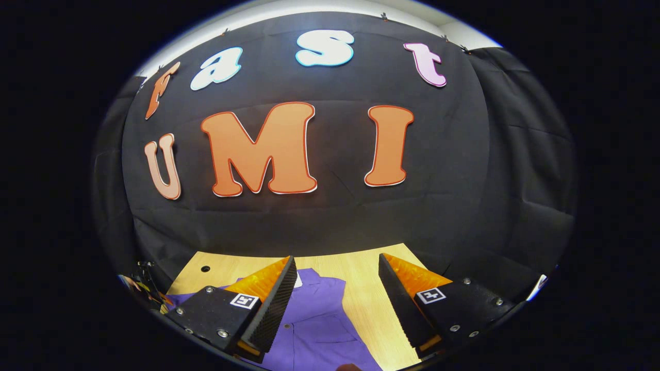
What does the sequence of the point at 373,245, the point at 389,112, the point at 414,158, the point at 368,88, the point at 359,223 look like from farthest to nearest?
the point at 373,245, the point at 359,223, the point at 414,158, the point at 389,112, the point at 368,88

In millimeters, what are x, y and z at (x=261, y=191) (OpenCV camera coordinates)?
(-212, 5, 480)

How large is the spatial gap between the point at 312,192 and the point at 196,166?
0.405m

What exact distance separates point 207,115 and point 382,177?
599 mm

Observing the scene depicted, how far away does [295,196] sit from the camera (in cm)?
50.7

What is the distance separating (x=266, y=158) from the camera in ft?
1.408

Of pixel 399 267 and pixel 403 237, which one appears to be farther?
pixel 403 237

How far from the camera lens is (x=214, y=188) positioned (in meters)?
0.444

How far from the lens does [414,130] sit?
18.08 inches

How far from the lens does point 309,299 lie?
0.438 metres

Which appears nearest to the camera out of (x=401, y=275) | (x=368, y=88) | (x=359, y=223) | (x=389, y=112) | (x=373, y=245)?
(x=401, y=275)

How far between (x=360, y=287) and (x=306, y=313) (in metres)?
0.223

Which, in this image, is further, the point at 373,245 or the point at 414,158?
the point at 373,245

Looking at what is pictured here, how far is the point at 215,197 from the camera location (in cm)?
46.2

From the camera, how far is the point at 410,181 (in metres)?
0.545

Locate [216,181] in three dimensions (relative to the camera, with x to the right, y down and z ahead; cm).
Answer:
(-36.1, -3.4, 43.2)

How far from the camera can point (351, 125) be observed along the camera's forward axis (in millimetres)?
429

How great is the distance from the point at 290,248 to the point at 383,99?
27.85 inches

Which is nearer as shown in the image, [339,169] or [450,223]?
[339,169]

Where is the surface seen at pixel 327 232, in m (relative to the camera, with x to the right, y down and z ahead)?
(-0.014, 0.178, 0.610)

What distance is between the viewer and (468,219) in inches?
24.35

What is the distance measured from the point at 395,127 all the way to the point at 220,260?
0.967 m

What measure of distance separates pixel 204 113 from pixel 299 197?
0.440m
